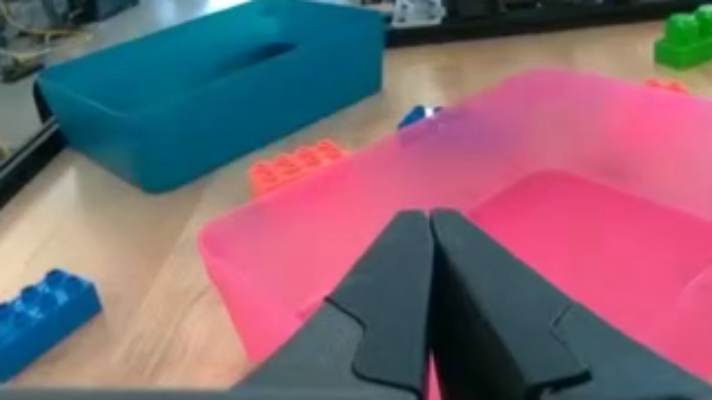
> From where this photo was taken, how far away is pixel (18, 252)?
approximately 47.5 centimetres
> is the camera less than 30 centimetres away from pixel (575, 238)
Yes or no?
no
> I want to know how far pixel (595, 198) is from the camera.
approximately 42.9 centimetres
